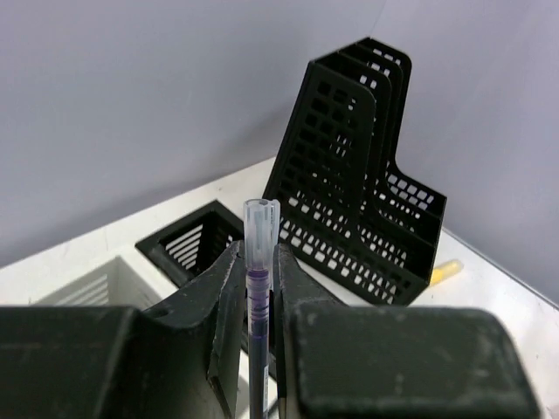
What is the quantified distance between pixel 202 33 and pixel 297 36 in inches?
7.86

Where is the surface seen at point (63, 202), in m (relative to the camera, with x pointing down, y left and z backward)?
(-0.013, 0.258, -0.419)

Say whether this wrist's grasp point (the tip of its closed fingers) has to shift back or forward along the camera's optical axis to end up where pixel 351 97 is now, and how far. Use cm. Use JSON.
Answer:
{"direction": "forward", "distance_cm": 22.2}

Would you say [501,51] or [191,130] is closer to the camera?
[191,130]

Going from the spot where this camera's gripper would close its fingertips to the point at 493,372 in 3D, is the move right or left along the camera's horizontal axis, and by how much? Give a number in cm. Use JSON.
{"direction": "right", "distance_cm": 2.5}

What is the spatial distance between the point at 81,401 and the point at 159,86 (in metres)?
0.442

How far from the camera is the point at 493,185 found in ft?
2.211

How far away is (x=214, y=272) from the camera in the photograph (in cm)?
10.6

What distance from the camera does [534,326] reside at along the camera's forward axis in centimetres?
57.1

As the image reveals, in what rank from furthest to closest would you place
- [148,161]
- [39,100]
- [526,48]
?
[526,48]
[148,161]
[39,100]

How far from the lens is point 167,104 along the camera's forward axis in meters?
0.445

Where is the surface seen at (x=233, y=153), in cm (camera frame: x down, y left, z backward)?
(-10.9, 7.1, -62.5)

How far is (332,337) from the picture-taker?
3.2 centimetres

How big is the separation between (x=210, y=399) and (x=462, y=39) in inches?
29.21

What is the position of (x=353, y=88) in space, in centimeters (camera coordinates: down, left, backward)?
(-13.3, -8.6, -36.5)

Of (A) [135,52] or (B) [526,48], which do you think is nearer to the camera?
(A) [135,52]

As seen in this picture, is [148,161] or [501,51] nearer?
[148,161]

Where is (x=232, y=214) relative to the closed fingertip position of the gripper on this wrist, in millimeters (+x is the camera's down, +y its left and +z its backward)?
(-15, 39, -227)

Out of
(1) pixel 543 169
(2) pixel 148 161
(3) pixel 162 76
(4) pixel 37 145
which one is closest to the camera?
(4) pixel 37 145

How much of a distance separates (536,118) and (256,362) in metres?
0.677

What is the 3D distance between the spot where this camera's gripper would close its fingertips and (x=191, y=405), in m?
0.089

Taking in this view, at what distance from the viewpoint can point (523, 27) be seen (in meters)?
0.559

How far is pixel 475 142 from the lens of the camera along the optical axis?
2.182 ft

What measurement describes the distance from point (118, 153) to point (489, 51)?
637 millimetres

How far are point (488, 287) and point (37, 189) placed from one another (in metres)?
0.709

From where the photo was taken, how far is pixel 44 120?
339mm

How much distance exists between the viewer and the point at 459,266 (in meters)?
0.614
